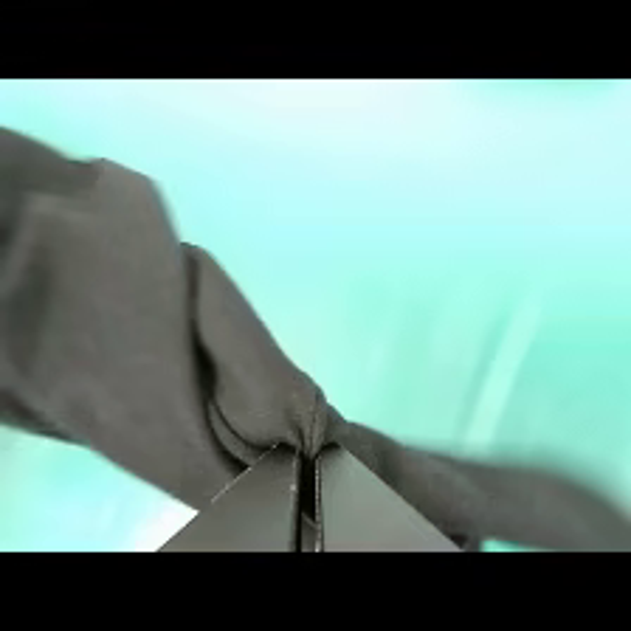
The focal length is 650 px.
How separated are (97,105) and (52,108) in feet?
0.149

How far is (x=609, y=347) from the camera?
46.1 cm

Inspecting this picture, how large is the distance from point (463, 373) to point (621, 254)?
0.467 ft

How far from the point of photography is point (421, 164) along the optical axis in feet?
1.684

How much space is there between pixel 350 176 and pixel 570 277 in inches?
7.33

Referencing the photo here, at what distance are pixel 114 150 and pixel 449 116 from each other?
291 millimetres

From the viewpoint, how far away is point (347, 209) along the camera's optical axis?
52.1 centimetres

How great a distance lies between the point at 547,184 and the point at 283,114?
0.222 m

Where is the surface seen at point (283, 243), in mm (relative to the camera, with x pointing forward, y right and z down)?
(527, 7, -87)

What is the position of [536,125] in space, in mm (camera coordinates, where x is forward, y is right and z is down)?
(502, 203, -175)

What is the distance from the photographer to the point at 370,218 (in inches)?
20.31

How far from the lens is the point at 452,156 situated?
1.671 feet

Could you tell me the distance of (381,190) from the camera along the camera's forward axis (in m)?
0.517

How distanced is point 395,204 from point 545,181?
11.3 cm

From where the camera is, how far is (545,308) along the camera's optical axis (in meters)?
0.479

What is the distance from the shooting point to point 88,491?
504 millimetres

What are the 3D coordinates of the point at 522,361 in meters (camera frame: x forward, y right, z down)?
(0.469, 0.180, 0.008)

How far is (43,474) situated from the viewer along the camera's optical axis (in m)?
0.518
